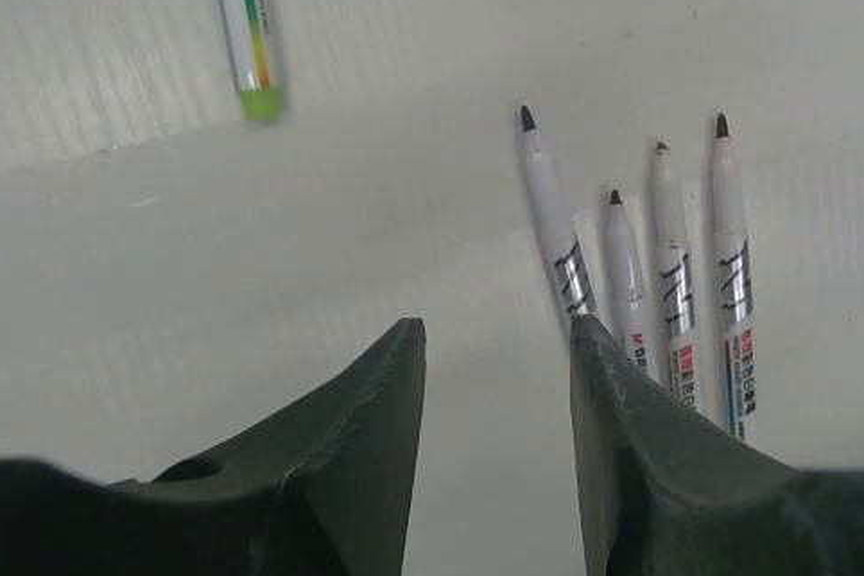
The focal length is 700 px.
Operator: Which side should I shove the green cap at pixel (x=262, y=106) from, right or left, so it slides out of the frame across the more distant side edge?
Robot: Left.
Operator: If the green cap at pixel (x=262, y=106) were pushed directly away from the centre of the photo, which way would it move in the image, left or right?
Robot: Left.
